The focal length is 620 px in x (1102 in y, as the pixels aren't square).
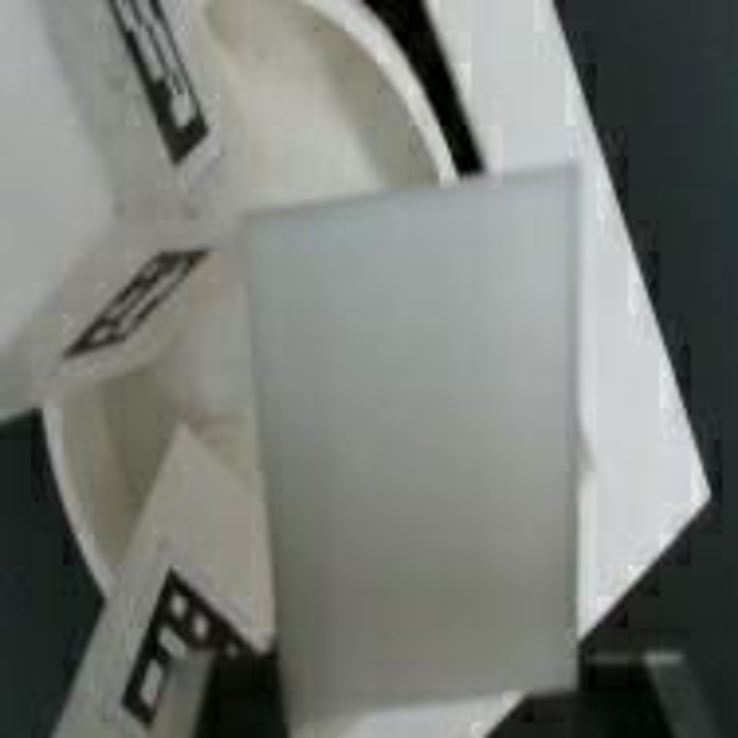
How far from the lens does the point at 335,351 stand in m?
0.07

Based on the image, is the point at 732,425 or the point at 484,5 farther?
the point at 732,425

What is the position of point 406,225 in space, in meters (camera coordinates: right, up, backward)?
(0.004, 0.009, -0.065)

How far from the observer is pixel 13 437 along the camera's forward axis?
0.17 metres

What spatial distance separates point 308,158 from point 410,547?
10.1cm

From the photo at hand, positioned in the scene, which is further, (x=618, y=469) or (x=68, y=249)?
(x=618, y=469)

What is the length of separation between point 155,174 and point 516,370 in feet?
0.18

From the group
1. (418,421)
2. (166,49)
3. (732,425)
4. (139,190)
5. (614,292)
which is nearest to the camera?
(418,421)

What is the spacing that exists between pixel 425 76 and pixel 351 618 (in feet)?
0.35

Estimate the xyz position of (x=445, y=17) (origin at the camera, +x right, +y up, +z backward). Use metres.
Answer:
(0.015, 0.040, -0.125)

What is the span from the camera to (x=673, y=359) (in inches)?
6.61

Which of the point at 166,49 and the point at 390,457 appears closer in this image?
the point at 390,457

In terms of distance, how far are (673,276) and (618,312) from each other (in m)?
0.04

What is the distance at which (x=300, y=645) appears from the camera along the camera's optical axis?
0.07m

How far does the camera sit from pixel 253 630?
0.13 metres

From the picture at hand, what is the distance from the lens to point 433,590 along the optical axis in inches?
2.50

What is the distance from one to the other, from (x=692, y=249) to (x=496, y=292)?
0.398 ft

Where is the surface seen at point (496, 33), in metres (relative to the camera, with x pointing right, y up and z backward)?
(0.026, 0.038, -0.125)

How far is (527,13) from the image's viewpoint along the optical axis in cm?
12.4

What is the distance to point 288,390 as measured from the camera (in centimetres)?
6.8

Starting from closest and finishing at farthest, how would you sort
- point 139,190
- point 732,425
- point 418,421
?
point 418,421, point 139,190, point 732,425

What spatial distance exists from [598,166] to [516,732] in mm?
107

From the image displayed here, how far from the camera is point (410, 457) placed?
0.06 metres
